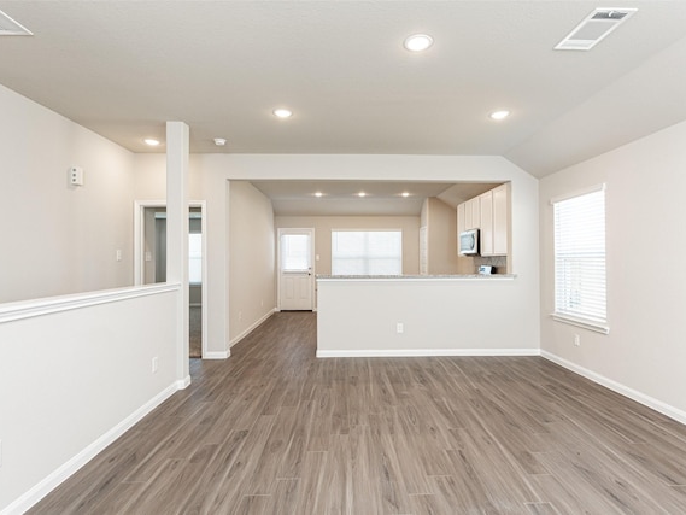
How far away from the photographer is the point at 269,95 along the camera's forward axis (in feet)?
9.07

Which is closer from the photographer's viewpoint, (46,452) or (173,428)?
(46,452)

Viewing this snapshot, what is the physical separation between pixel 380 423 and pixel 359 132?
2.66m

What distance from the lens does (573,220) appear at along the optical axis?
3.74 m

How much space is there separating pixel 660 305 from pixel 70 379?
4132 millimetres

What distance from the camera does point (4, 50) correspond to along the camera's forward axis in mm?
2188

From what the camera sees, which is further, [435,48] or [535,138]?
[535,138]

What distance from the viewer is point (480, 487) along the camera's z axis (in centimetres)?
183

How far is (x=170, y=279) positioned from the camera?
3.33 m

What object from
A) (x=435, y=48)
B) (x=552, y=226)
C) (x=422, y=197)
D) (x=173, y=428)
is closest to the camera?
(x=435, y=48)

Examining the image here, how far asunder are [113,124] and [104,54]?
1.36 meters

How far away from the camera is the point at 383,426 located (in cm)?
251

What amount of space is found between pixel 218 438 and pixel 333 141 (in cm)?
296

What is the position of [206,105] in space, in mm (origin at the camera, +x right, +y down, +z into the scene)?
(-1140, -1274, 2963)

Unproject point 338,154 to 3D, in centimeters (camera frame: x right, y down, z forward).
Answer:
(-5, -125, 427)

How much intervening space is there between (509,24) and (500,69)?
0.49 m

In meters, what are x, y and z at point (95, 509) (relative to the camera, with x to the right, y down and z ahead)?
(-1.20, 1.22, 1.72)

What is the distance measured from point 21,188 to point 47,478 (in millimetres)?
2141

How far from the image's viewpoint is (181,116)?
319 centimetres

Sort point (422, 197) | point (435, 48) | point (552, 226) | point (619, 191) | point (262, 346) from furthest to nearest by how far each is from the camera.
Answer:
point (422, 197)
point (262, 346)
point (552, 226)
point (619, 191)
point (435, 48)

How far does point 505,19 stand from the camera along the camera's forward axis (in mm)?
1843

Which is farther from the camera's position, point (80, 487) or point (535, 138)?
point (535, 138)

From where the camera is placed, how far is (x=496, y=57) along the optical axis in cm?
219
